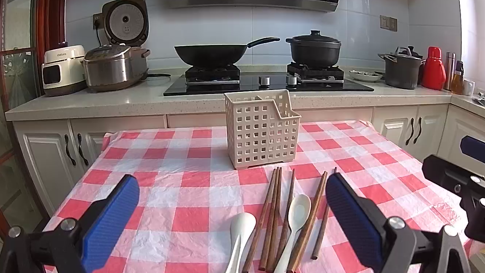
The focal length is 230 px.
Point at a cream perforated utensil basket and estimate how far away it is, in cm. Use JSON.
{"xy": [263, 128], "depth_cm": 45.0}
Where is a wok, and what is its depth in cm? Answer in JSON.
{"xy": [212, 53], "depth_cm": 83.2}
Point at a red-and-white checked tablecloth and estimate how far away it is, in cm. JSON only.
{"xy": [175, 158], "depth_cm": 52.0}
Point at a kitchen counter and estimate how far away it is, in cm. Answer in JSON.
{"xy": [87, 107], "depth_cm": 64.3}
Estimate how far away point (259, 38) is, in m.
1.205
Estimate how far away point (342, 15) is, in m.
1.195
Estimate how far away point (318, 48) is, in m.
0.861
